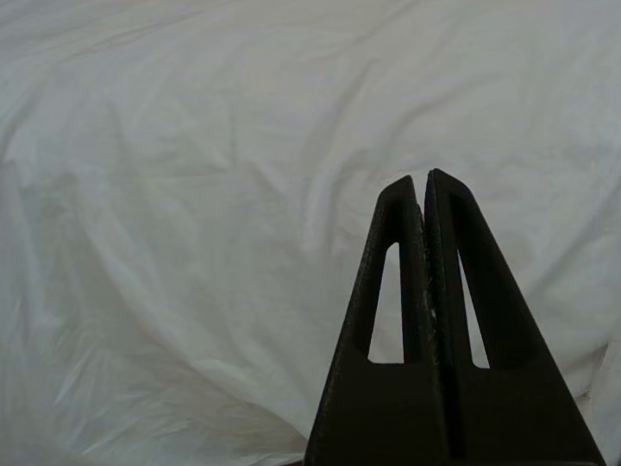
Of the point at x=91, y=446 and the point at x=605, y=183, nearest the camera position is the point at x=605, y=183.
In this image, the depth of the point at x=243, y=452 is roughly 62.5 cm.
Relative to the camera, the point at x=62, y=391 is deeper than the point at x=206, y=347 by 9.0 cm.
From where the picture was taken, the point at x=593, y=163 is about 39.9 cm away.
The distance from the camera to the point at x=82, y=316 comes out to 56.3 cm.
